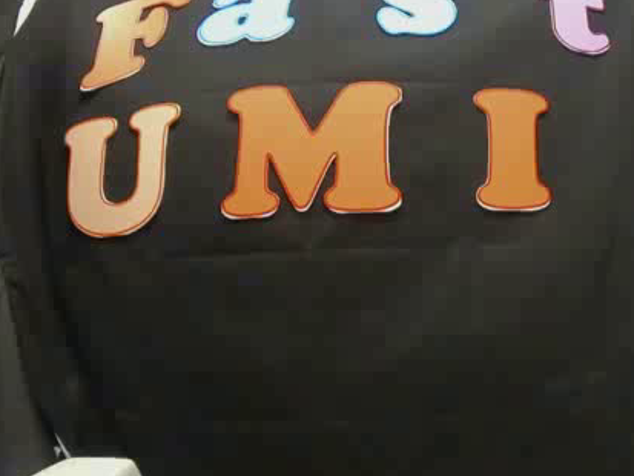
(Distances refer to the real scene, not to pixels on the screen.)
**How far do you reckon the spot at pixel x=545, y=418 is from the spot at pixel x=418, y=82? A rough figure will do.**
The straight-line distance between the spot at pixel x=545, y=418 and the spot at pixel x=418, y=82 is 97 cm.

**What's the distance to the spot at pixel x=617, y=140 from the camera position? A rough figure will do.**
From where the picture was taken, the spot at pixel x=617, y=140 is about 104 cm away.

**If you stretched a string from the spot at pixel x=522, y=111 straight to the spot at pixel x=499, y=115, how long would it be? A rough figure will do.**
The spot at pixel x=499, y=115 lies at a distance from the spot at pixel x=522, y=111 of about 6 cm.

